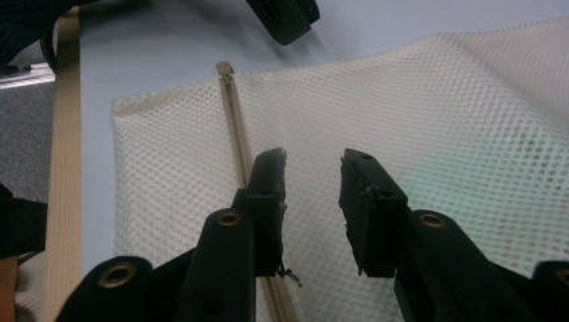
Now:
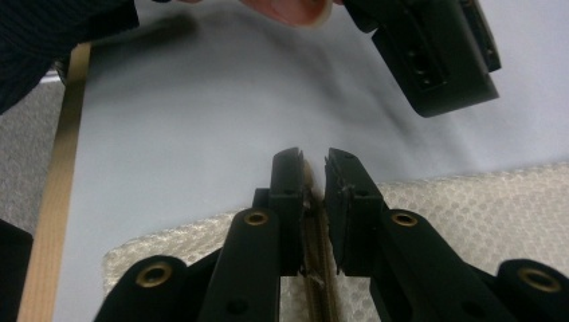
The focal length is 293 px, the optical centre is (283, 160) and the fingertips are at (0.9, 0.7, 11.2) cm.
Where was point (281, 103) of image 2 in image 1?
[211, 46]
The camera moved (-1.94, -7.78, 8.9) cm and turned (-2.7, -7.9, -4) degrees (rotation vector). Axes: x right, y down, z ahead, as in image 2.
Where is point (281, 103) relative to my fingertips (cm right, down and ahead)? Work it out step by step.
Same point in image 1: (211, 46)
Lens distortion: small
Without the rotation = (211, 46) rotated by (2.7, 7.9, 4) degrees = (260, 29)
Parallax in y = 29 − 103 = -74 px
Pixels from centre = 29 − 160 = -131 px
Depth = (focal length × move down − pixels from centre × move ahead) / parallax = (293 × (-7.78) − (-131) × 8.9) / (-74) = (-2279.54 − (-1165.9)) / (-74) = -1113.64 / (-74) = 15.0 cm
Right of the camera = (x − centre x) × depth / focal length = (281 − 283) × 15.0 / 293 = -0.1 cm
Down from the camera = (y − centre y) × depth / focal length = (103 − 160) × 15.0 / 293 = -2.9 cm
From the fingertips = (right, down, depth) − fingertips = (-0.1, -2.9, 15.0) − (0.9, 0.7, 11.2) = (-1.0, -3.6, 3.8) cm
Between the fingers? no
